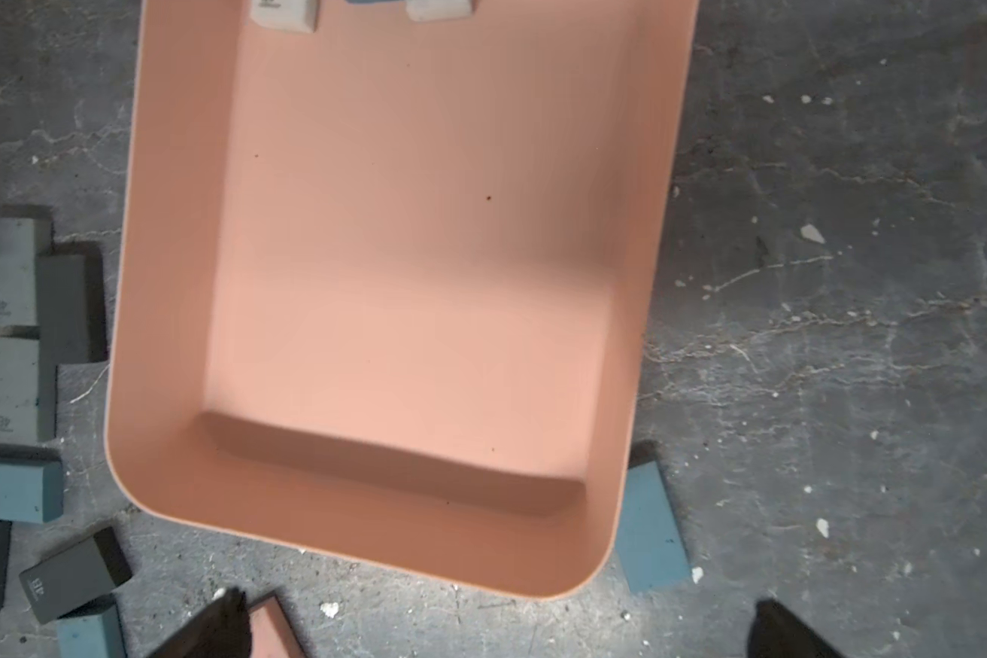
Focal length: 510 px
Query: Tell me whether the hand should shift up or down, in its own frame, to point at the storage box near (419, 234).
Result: Up
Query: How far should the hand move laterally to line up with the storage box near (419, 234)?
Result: Left by 0.038 meters
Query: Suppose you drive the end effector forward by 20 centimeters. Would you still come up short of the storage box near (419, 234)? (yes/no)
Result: No
